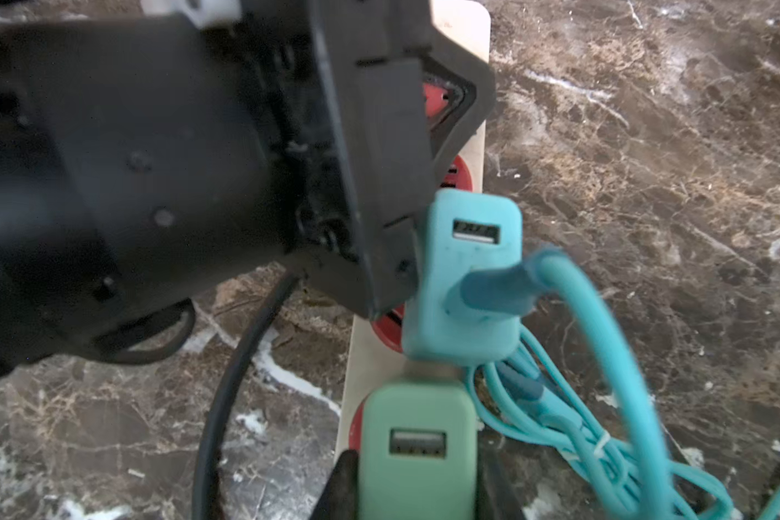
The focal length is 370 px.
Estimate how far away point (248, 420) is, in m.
0.155
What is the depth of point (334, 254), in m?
0.079
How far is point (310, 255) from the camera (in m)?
0.088
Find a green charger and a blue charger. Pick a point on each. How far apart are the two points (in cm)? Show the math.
Green charger: pixel (416, 502), depth ≈ 7.7 cm
Blue charger: pixel (453, 283), depth ≈ 9.1 cm
Difference across the image ≈ 4.3 cm
Depth difference = 9.1 - 7.7 = 1.4 cm
Straight-line distance = √(difference across the image² + depth difference²) = √(4.3² + 1.4²) = 4.5 cm
